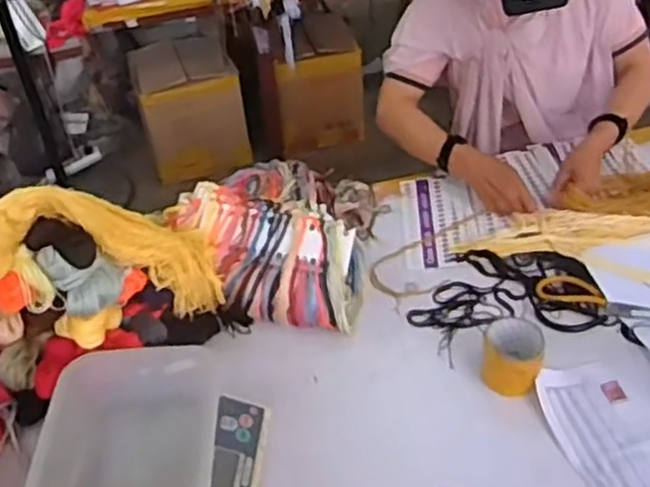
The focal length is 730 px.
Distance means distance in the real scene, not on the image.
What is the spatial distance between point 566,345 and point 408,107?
0.55 metres

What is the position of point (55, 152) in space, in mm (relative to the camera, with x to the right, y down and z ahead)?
(-891, -301, 2413)

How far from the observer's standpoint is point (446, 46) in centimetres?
136.8

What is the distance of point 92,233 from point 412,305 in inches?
20.13

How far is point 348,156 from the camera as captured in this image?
2.66 meters

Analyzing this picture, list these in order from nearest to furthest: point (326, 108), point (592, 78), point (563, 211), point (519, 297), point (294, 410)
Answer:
point (294, 410) → point (519, 297) → point (563, 211) → point (592, 78) → point (326, 108)

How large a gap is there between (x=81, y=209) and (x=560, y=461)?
2.341 ft

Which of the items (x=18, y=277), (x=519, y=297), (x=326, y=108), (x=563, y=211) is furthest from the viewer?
(x=326, y=108)

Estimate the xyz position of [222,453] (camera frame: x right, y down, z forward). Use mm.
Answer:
(-131, 268, 948)

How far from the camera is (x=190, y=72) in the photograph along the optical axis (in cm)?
249.0

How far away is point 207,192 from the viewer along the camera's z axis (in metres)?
1.19

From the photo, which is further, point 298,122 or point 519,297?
point 298,122

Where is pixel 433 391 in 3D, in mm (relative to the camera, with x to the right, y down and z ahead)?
(157, 214, 1069)

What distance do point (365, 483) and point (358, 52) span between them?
1.77 m

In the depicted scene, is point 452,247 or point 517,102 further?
point 517,102

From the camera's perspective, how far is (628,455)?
3.215ft

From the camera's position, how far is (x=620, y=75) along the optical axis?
1448 mm

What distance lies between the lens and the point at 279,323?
3.726 ft

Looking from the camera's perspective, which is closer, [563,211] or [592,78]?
[563,211]

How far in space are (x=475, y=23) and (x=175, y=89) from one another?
4.157 feet

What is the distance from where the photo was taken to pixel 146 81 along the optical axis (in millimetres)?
2450

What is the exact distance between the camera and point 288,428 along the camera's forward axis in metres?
1.01

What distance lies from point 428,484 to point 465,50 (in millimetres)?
798
